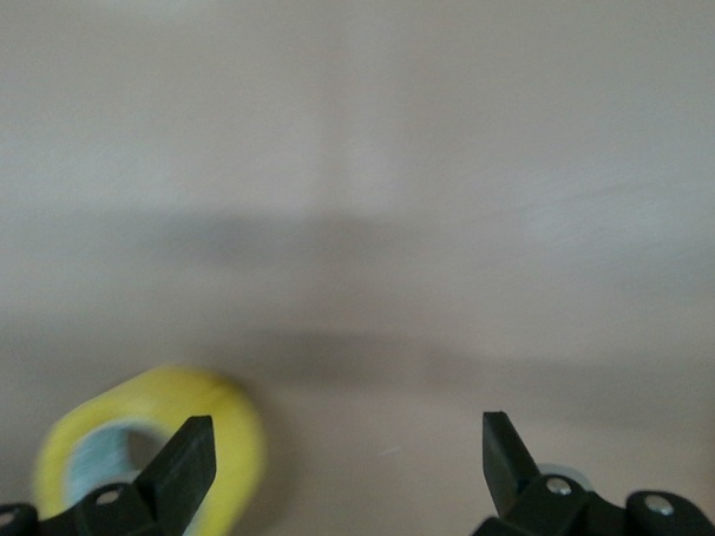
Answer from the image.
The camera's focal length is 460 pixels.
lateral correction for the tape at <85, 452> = left
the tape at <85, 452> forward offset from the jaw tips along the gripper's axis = 7.5 centimeters
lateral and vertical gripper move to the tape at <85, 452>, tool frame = 14.7 centimeters left, 5.6 centimeters down
